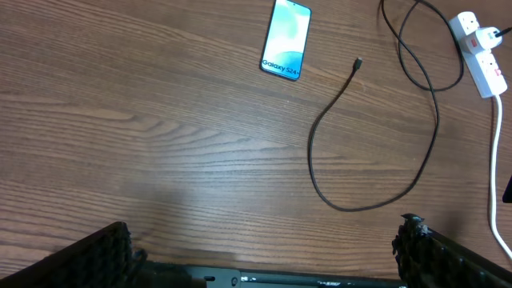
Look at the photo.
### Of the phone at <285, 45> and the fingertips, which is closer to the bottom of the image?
The fingertips are closer to the bottom edge than the phone at <285, 45>.

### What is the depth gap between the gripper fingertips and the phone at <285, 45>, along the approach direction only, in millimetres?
Roughly 437 mm.

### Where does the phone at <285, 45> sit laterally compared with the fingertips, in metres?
0.052 m right or so.

